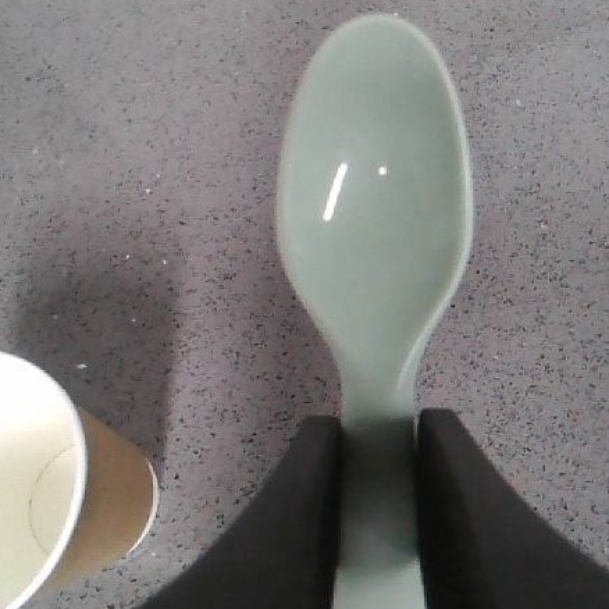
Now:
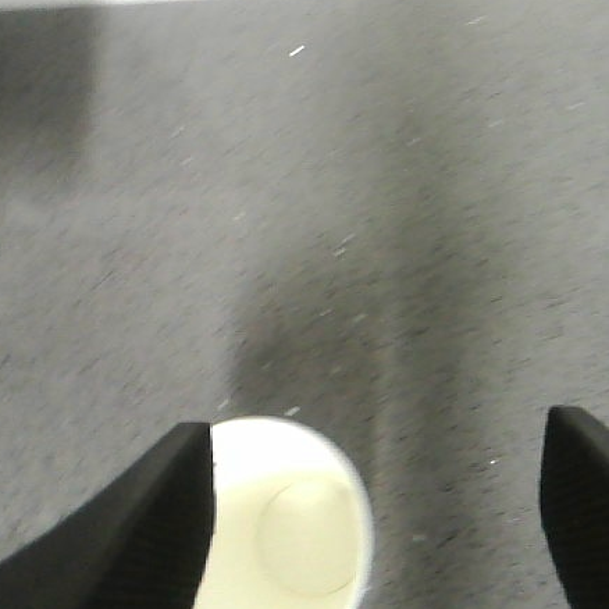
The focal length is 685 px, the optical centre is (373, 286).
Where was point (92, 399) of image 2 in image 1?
out of view
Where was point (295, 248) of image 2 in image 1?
[96, 188]
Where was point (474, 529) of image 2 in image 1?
hidden
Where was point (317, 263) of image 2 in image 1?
[120, 204]
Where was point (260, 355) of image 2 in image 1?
[48, 304]
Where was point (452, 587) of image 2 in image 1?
hidden
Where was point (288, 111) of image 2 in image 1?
[97, 42]
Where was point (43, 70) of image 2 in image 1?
out of view
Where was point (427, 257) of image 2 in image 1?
[242, 199]
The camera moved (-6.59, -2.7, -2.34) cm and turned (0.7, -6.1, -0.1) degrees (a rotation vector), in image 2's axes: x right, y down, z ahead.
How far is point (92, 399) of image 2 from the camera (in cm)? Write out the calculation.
In image 1: out of view, so can't triangulate
Depth ≈ 40.8 cm
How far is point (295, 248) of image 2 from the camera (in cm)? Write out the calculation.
In image 1: (96, 188)
Lens distortion: small
With the camera's turn undone = (96, 188) rotated by (-0.7, 6.1, 0.1) degrees = (178, 199)
Parallax in x = 178 - 295 = -117 px
Pixels from centre = 178 - 373 = -195 px
Depth = (focal length · move right - pixels from centre · move ahead) / parallax = (685 · (-6.59) - (-195) · (-2.34)) / (-117) = (-4514.15 - 456.3) / (-117) = -4970.45 / (-117) = 42.5 cm
